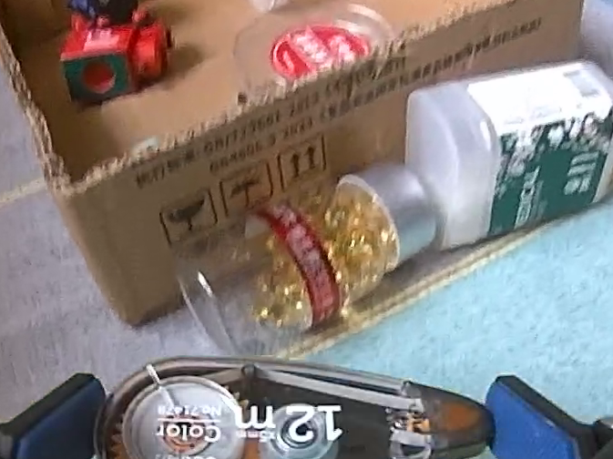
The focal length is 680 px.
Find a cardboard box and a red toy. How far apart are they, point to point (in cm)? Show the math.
Cardboard box: at (156, 173), depth ≈ 22.2 cm
Red toy: at (110, 62), depth ≈ 32.6 cm
Gap across the image ≈ 8.0 cm
Depth gap = 32.6 − 22.2 = 10.4 cm
Total distance = √(gap across the image² + depth gap²) = √(8.0² + 10.4²) = 13.1 cm
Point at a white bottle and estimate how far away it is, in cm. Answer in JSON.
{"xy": [505, 152], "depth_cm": 24.0}
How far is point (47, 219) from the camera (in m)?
0.312
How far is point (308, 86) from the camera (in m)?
0.235
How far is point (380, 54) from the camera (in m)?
0.246
